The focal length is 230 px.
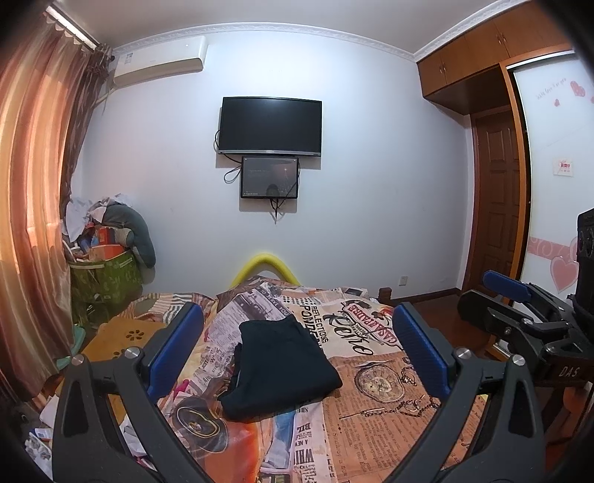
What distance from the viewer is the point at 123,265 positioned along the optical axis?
1231 millimetres

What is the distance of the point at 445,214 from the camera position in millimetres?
1936

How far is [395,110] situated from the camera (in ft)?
5.44

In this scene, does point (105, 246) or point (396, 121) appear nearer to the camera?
point (105, 246)

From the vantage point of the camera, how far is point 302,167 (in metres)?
1.63

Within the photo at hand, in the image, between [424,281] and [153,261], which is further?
[424,281]

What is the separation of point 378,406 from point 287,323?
35.5cm

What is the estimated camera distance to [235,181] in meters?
1.57

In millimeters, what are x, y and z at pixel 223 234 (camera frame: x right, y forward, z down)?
(-550, 1622, -35)

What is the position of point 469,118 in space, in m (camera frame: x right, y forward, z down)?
(1.891, 1.703, -1.334)

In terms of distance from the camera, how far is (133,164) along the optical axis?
1390 mm

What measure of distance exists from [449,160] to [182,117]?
8.082 feet

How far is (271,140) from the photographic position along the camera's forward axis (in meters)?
1.48

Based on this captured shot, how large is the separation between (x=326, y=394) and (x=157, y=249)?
5.362 feet

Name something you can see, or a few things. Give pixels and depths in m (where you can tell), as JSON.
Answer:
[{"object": "TV", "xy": [268, 126], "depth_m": 1.460}, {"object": "door", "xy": [498, 200]}]

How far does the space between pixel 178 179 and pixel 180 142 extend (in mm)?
290

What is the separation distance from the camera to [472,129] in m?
1.72

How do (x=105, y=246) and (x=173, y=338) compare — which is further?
(x=105, y=246)
